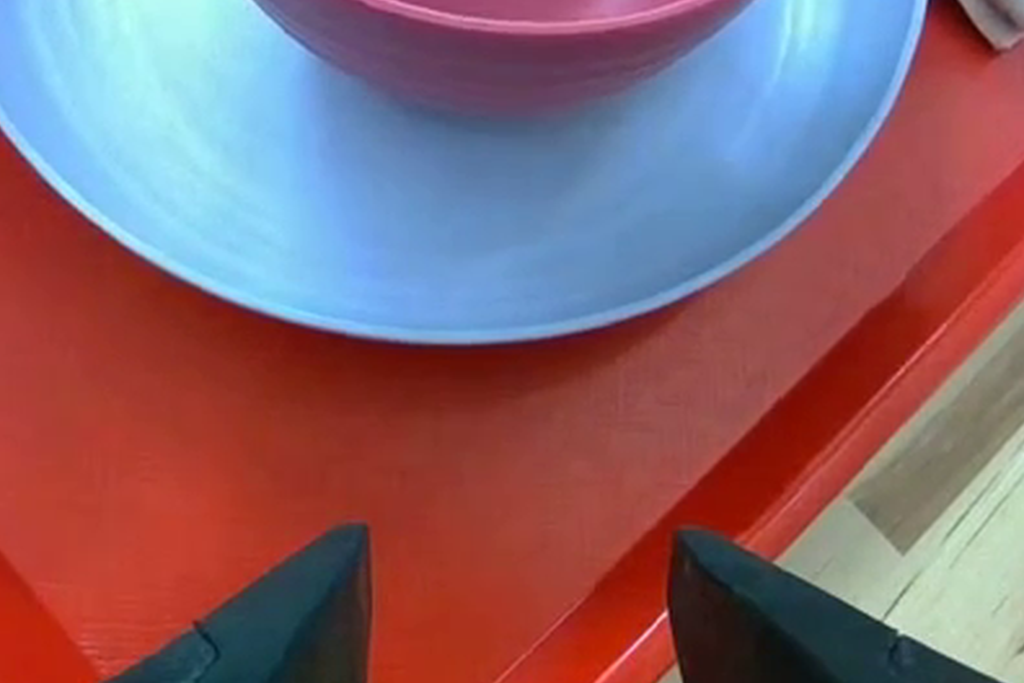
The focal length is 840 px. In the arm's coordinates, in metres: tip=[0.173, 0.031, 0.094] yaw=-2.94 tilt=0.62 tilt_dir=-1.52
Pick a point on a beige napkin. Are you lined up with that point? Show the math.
Beige napkin: pixel (1004, 6)
Going straight down, the gripper lands at: (456, 607)
Offset right in the picture: about 0.157 m
Offset up in the picture: about 0.167 m
Picture right, in the arm's axes = (cos(yaw), sin(yaw)) = (cos(-2.94), sin(-2.94)) = (-0.980, -0.200)
Picture up, in the arm's axes = (-sin(yaw), cos(yaw)) = (0.200, -0.980)
Move = offset right * picture right + offset up * picture up = 0.157 * (-0.980, -0.200) + 0.167 * (0.200, -0.980) = (-0.120, -0.195) m
Target = tip + move = (0.173, 0.031) + (-0.120, -0.195) = (0.053, -0.164) m
Length of the move = sqrt((-0.120)^2 + (-0.195)^2) = 0.229 m
Lined up (within 0.02 m)? 0.229 >= 0.02, so no
